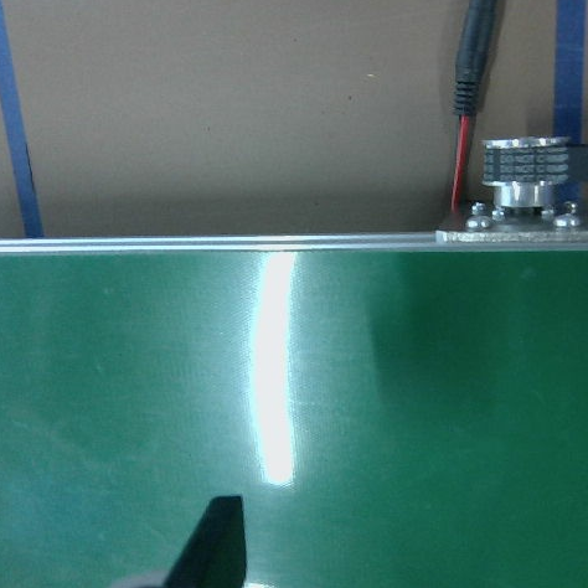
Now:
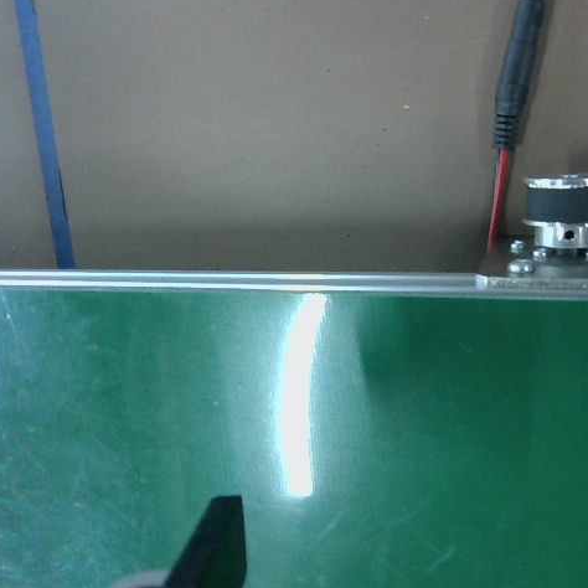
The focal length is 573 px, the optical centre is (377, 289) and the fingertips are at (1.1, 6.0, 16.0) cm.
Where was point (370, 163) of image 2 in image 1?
[336, 131]
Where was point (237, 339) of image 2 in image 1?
[210, 305]
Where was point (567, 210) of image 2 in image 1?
[523, 168]
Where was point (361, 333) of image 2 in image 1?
[330, 292]
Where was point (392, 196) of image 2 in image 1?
[358, 164]
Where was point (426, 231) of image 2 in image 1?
[391, 197]
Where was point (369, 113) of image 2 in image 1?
[334, 82]
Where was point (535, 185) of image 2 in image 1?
[493, 146]
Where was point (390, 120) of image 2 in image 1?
[355, 89]
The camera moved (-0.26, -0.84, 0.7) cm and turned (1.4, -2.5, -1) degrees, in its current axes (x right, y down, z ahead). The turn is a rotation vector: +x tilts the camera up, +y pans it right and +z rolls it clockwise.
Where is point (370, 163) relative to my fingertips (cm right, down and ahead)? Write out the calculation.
Same point in image 1: (336, 131)
Lens distortion: small
With the camera's turn undone = (336, 131) rotated by (-1.4, 2.5, 1) degrees = (364, 146)
Parallax in y = 146 - 163 = -17 px
Pixels from centre = 146 - 289 = -143 px
Depth = (focal length × move down - pixels from centre × move ahead) / parallax = (573 × (-0.84) - (-143) × 0.7) / (-17) = (-481.32 - (-100.1)) / (-17) = -381.22 / (-17) = 22.4 cm
Right of the camera = (x - centre x) × depth / focal length = (370 - 377) × 22.4 / 573 = -0.3 cm
Down from the camera = (y - centre y) × depth / focal length = (163 - 289) × 22.4 / 573 = -4.9 cm
Offset = (right, down, depth) - fingertips = (-0.3, -4.9, 22.4) - (1.1, 6.0, 16.0) = (-1.4, -10.9, 6.4) cm
Between the fingers? no
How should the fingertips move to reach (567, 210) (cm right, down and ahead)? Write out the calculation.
Same point in image 1: (523, 168)
Lens distortion: small
With the camera's turn undone = (523, 168) rotated by (-1.4, 2.5, 1) degrees = (551, 184)
Parallax in y = 184 - 210 = -26 px
Pixels from centre = 184 - 289 = -105 px
Depth = (focal length × move down - pixels from centre × move ahead) / parallax = (573 × (-0.84) - (-105) × 0.7) / (-26) = (-481.32 - (-73.5)) / (-26) = -407.82 / (-26) = 15.7 cm
Right of the camera = (x - centre x) × depth / focal length = (567 - 377) × 15.7 / 573 = 5.2 cm
Down from the camera = (y - centre y) × depth / focal length = (210 - 289) × 15.7 / 573 = -2.2 cm
Offset = (right, down, depth) - fingertips = (5.2, -2.2, 15.7) - (1.1, 6.0, 16.0) = (4.1, -8.2, -0.3) cm
Between the fingers? no
